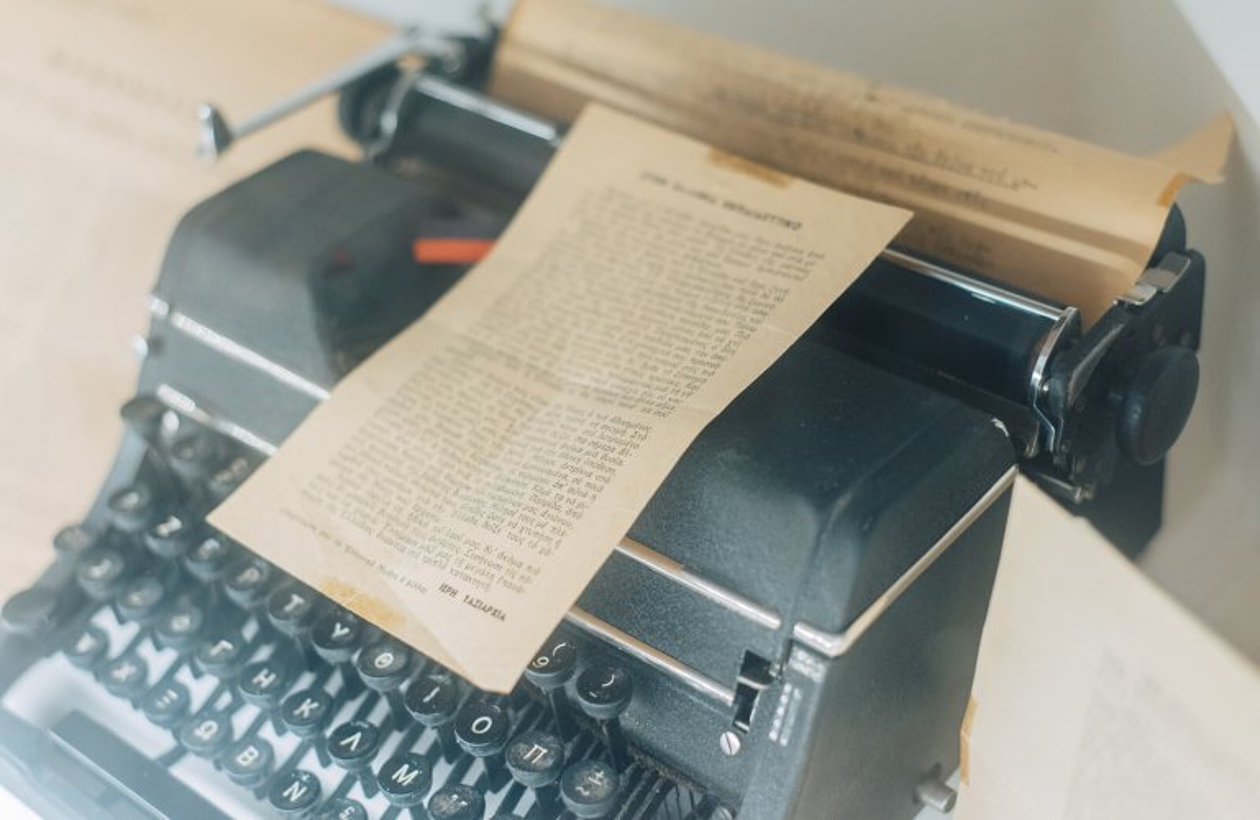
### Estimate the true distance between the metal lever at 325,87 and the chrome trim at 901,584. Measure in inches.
~12.2 in

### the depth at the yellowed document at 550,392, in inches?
Close to 23.4 in.

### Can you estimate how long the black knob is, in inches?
Approximately 1.4 in.

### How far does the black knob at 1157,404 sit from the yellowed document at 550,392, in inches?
About 7.2 in.

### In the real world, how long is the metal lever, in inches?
Best guess, 4.1 in.

